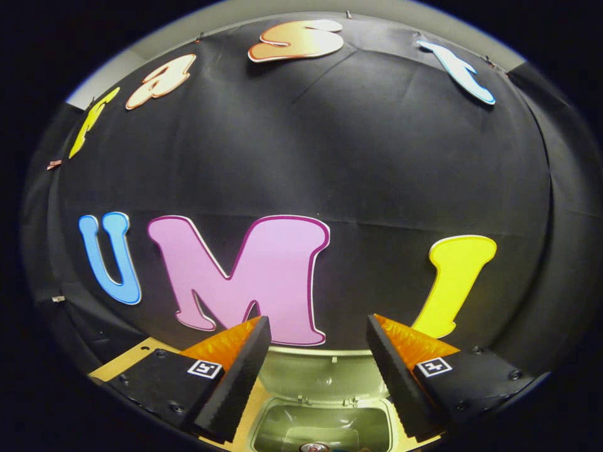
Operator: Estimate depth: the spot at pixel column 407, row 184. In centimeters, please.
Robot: 26.4 cm
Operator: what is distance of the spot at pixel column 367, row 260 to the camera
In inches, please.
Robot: 11.6 in
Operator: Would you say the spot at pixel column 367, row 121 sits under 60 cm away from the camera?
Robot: Yes
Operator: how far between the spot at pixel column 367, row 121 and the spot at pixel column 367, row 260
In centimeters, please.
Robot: 24.1 cm
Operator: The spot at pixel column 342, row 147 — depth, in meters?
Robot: 0.268 m
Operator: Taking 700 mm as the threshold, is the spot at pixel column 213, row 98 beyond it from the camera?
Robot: No
